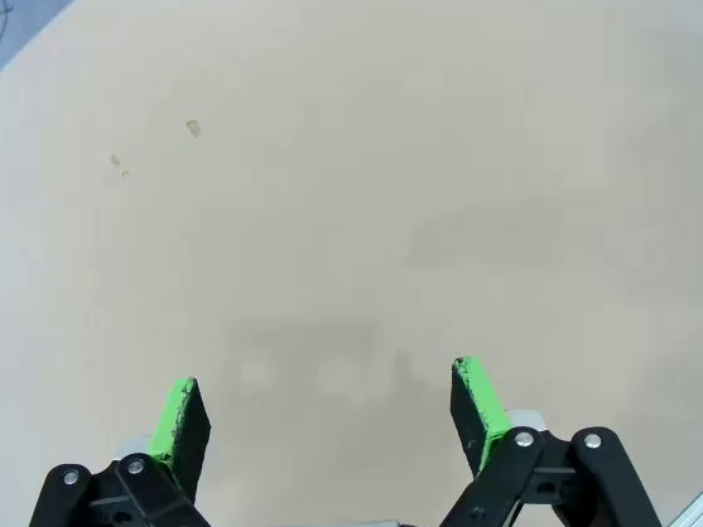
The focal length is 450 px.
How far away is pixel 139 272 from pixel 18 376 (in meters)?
0.14

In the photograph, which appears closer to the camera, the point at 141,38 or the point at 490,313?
the point at 490,313

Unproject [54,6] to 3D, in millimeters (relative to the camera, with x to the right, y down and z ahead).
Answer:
(-1192, -1040, 1350)

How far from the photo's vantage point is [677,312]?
238mm

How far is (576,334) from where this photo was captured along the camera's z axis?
243mm

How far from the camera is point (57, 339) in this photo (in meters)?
0.27

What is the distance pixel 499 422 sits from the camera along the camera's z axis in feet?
0.35

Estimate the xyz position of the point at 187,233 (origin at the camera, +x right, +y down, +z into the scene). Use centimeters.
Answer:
(-10.0, -1.8, 26.6)

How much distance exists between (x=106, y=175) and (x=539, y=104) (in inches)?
11.29

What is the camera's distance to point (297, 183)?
26.4 centimetres

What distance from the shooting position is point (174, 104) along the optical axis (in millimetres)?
276

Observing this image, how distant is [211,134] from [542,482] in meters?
0.26

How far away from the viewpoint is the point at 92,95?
0.929ft

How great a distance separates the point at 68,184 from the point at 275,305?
0.18 m

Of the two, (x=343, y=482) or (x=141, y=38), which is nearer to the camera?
(x=343, y=482)

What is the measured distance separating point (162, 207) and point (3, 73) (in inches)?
9.24

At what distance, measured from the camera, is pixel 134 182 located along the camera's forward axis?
273mm

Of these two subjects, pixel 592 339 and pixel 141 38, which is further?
pixel 141 38

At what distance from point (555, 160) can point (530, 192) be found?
28mm

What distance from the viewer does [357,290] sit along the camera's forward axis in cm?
25.4

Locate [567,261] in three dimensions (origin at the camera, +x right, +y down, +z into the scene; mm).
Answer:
(127, -1, 247)
